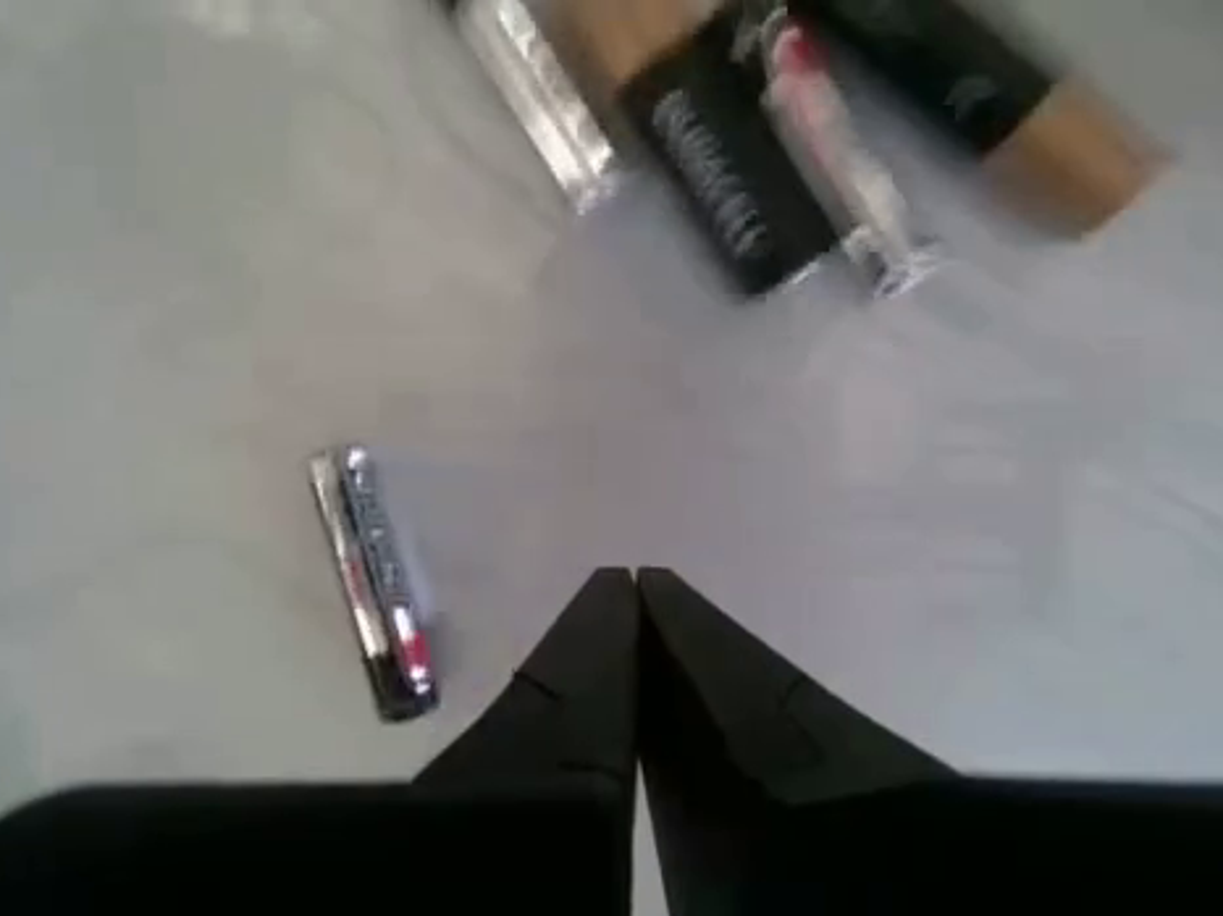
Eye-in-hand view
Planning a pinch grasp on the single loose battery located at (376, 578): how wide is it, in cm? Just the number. 1.2
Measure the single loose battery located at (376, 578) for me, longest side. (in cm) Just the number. 4.5
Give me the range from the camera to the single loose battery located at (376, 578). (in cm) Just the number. 13.7
